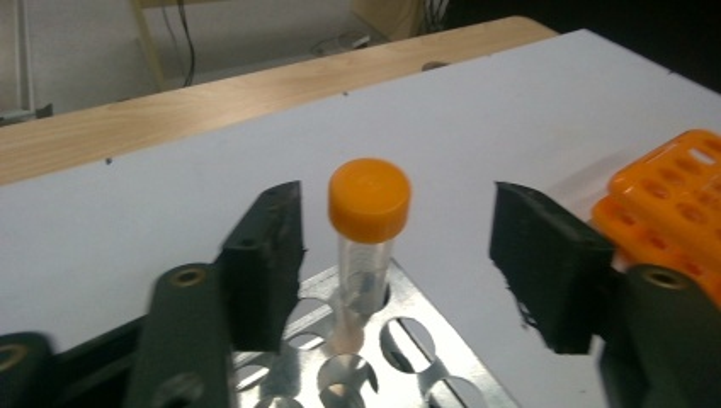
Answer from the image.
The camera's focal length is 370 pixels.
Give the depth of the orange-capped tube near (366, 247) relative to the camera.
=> approximately 0.096 m
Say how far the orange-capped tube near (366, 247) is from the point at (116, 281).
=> approximately 0.175 m
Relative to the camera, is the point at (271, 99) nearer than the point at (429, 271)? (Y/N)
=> N
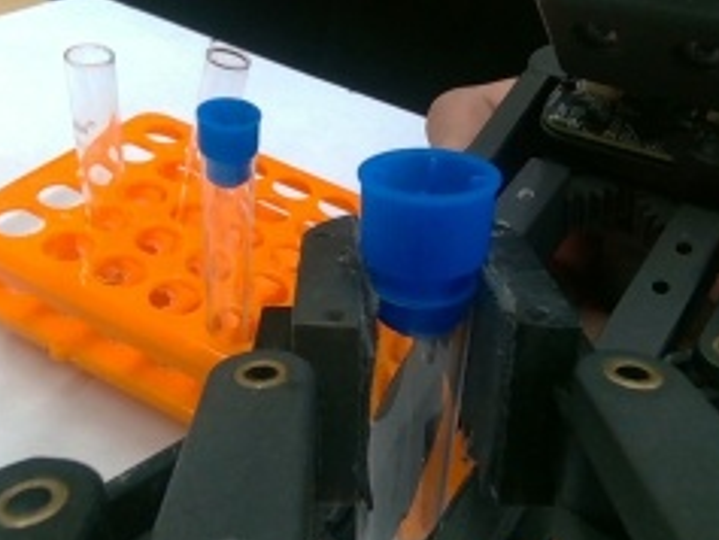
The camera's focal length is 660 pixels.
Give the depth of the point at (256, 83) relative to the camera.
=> approximately 0.475 m
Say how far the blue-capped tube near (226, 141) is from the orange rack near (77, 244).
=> approximately 0.103 m
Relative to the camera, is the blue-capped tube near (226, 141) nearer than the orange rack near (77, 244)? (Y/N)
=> Y
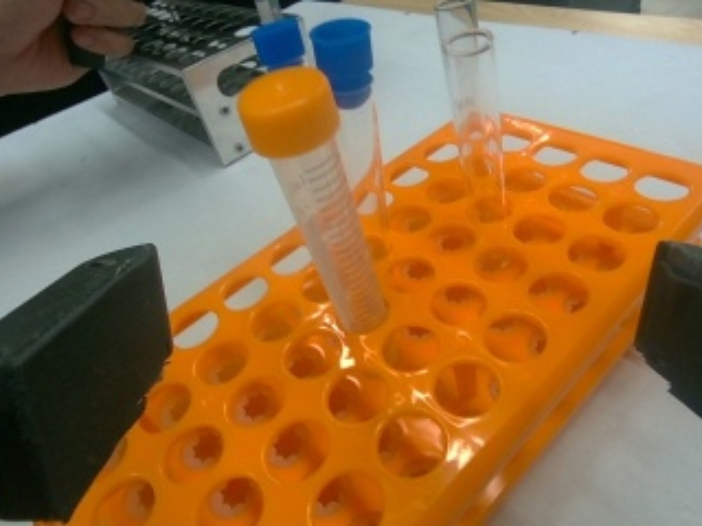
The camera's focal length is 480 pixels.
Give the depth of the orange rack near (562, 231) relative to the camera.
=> approximately 0.171 m
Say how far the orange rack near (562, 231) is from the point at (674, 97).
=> approximately 0.203 m
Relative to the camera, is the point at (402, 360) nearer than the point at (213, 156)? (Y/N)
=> Y
